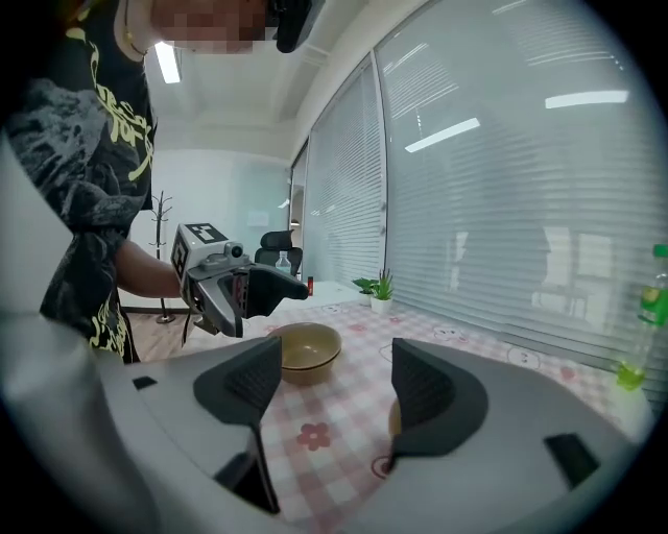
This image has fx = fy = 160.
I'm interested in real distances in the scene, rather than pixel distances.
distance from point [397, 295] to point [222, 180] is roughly 2.612 m
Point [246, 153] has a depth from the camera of 1.966 m.
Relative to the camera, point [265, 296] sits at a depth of 0.242 m.
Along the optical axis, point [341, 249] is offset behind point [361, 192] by 0.170 m.
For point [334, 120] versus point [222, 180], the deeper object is point [222, 180].
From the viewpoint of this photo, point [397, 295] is 0.589 m away.
